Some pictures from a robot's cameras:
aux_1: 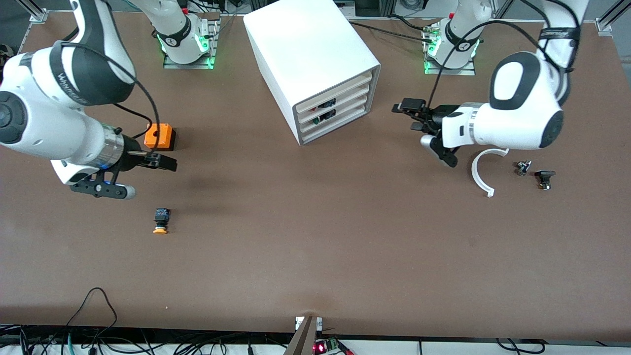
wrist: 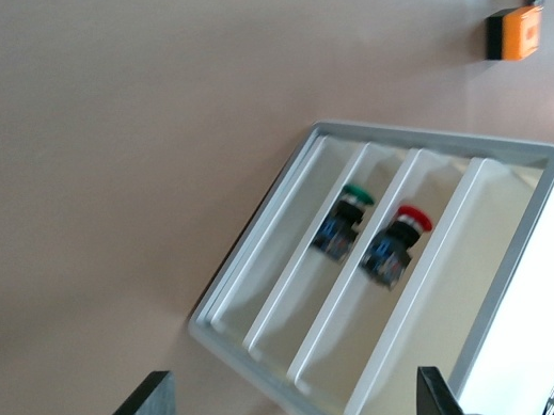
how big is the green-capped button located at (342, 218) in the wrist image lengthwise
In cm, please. About 7.6 centimeters.
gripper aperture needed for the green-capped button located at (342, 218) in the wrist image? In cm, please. 3.1 centimeters or so.
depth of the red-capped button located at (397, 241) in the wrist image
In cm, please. I'd estimate 38.6 centimeters.
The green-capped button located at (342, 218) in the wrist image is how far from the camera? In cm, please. I'd estimate 42.6 centimeters.
